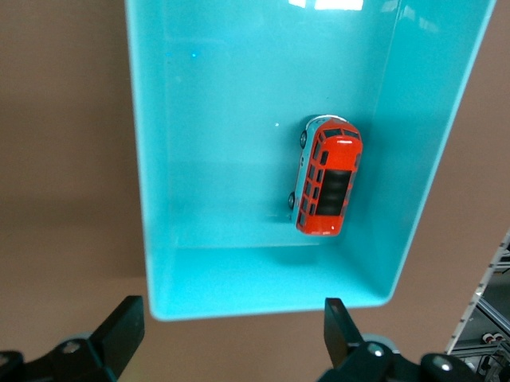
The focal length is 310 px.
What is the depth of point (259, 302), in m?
0.301
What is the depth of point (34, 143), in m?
0.287
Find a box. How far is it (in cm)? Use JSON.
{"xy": [207, 95], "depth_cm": 29.4}
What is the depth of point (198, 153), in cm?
31.6
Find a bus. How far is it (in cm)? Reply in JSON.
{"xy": [328, 176], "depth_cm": 30.0}
